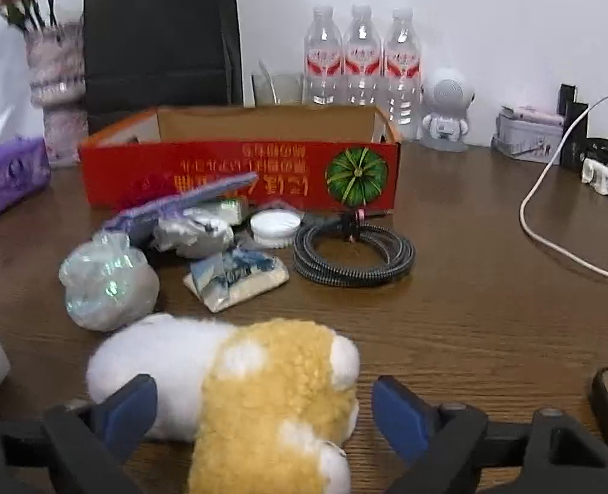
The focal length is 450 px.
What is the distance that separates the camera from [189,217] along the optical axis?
0.302 m

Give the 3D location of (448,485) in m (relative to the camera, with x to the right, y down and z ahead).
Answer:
(0.024, 0.038, 0.063)

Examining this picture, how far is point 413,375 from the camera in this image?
226mm

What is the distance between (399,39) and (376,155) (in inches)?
13.88

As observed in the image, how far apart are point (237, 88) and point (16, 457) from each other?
2.270 ft

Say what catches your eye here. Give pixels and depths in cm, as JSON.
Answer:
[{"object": "white-and-yellow plush toy", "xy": [265, 397], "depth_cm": 11.9}, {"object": "open red cardboard box", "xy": [285, 166], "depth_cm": 41.2}]

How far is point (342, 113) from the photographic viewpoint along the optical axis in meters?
0.594

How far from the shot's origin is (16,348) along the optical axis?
0.768ft

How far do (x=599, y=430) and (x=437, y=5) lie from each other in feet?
2.194

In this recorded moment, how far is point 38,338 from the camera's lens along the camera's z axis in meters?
0.245

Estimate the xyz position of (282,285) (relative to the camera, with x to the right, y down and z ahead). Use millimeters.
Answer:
(-15, 27, 307)

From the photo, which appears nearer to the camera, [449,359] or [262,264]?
[449,359]

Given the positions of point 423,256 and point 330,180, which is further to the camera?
point 330,180

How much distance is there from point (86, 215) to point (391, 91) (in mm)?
482

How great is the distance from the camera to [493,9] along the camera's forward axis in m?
0.620

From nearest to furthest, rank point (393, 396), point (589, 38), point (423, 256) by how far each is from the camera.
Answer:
point (393, 396) → point (423, 256) → point (589, 38)

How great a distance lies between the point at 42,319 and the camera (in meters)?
0.264

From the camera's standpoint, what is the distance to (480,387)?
0.709ft
